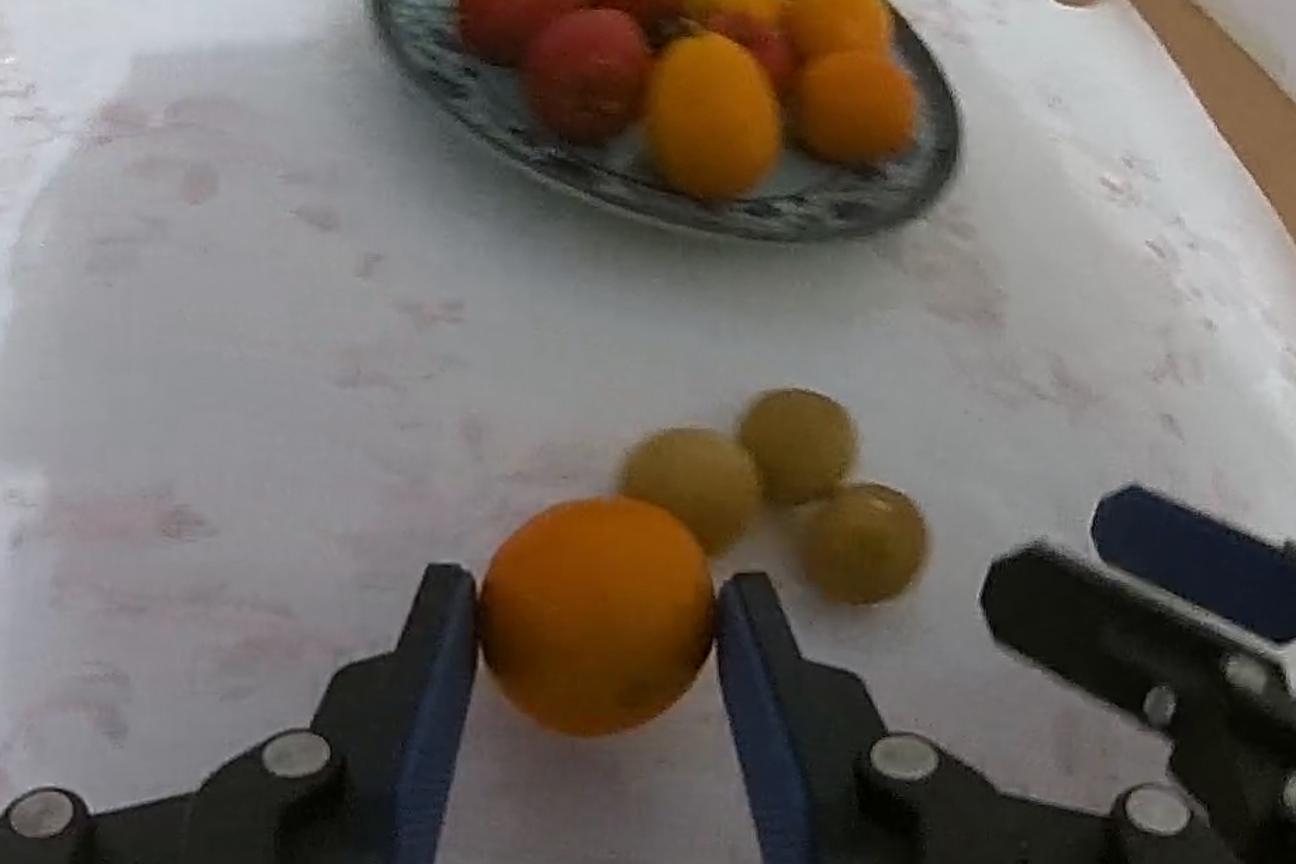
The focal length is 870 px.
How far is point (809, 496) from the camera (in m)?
0.156
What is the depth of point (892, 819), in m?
0.070
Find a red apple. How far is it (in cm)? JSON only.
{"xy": [590, 59], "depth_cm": 18.6}
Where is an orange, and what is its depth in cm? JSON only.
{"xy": [597, 593], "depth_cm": 11.0}
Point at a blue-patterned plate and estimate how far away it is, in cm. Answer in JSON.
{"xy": [808, 199], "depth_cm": 21.3}
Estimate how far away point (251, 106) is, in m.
0.194
